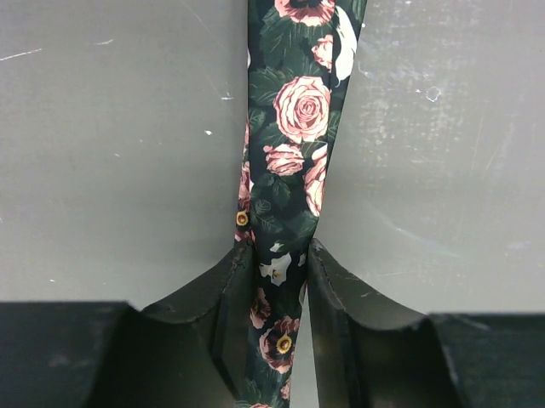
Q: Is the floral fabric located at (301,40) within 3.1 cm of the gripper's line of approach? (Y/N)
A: N
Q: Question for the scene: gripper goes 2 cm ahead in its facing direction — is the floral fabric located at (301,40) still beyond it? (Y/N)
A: Y
